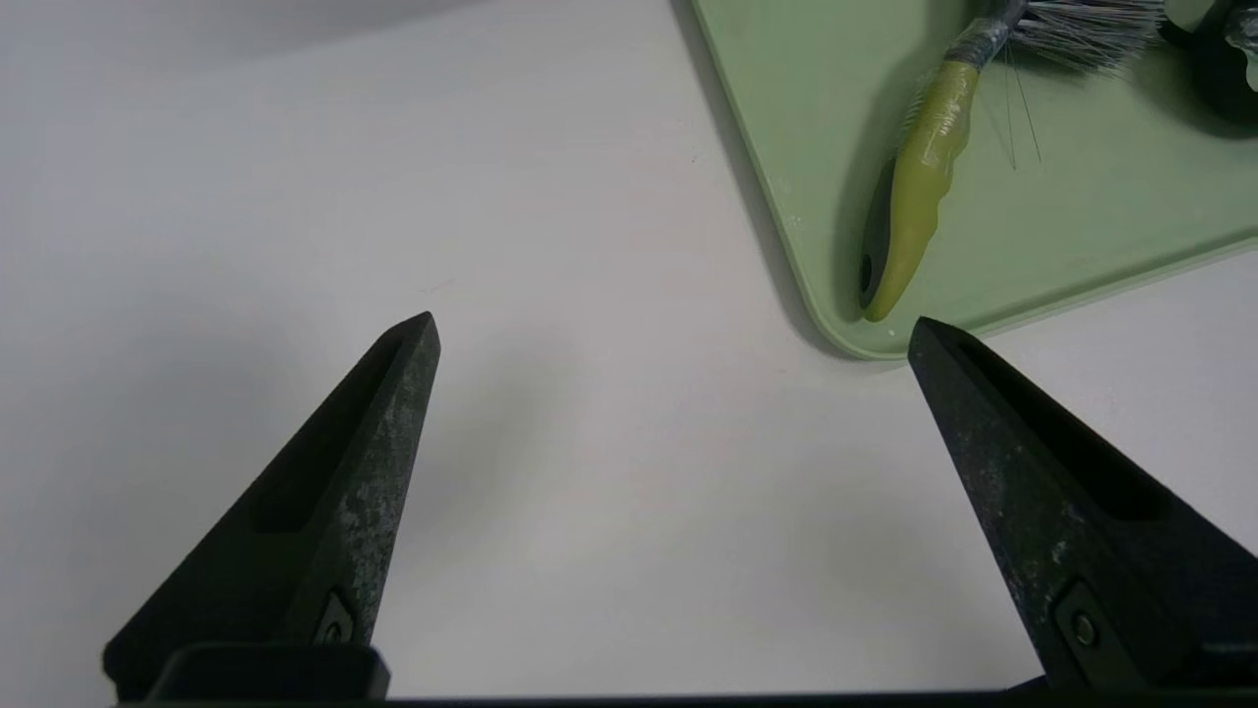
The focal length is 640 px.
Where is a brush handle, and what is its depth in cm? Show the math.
Position in the image: (932, 148)
Endpoints: (871, 320), (962, 61)
Span in the image = √((962 - 871)² + (320 - 61)²) = 275 px
True span ≈ 11.8 cm
Distance from the camera = focal length · true span / span in the image = 640 · 11.8 / 275 = 27.5 cm
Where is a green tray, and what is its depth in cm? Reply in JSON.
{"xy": [1067, 227], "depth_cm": 29.2}
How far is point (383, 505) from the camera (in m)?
0.094
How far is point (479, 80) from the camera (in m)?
0.294
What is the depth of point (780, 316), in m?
0.281
